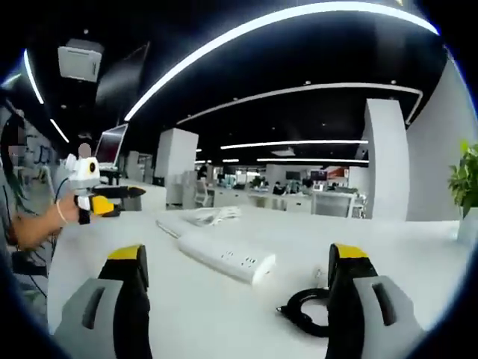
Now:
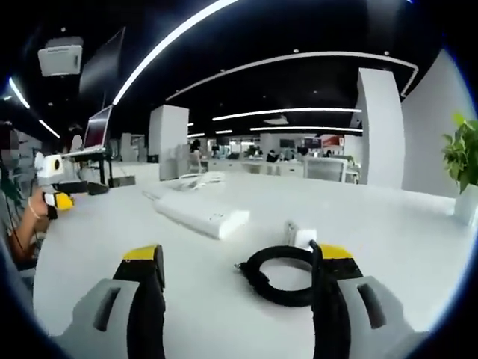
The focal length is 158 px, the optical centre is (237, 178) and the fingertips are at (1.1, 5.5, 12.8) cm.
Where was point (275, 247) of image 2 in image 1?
[309, 290]
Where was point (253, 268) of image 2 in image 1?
[295, 311]
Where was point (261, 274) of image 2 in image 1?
[304, 315]
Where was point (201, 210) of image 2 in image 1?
[230, 254]
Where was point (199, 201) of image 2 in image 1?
[223, 241]
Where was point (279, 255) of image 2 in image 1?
[315, 298]
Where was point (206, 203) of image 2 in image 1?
[231, 243]
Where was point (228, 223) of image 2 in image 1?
[260, 268]
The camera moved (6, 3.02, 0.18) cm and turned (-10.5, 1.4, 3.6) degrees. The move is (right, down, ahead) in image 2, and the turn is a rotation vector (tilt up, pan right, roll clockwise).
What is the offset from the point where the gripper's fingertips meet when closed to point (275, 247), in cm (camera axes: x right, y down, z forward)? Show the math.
Match in image 1: (309, 290)
Lens distortion: too large to triangulate
Estimated depth ~ 18.4 cm
Right of the camera ~ 4.9 cm
Down from the camera ~ 8.9 cm
Offset = (right, down, depth) - fingertips = (4.9, 8.9, 18.4) - (1.1, 5.5, 12.8) = (3.8, 3.4, 5.6) cm
Between the fingers? no
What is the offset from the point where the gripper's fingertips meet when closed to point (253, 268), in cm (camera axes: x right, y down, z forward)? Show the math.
Match in image 1: (295, 311)
Lens distortion: too large to triangulate
Estimated depth ~ 14.7 cm
Right of the camera ~ 1.7 cm
Down from the camera ~ 9.6 cm
Offset = (right, down, depth) - fingertips = (1.7, 9.6, 14.7) - (1.1, 5.5, 12.8) = (0.6, 4.1, 1.9) cm
Between the fingers? no
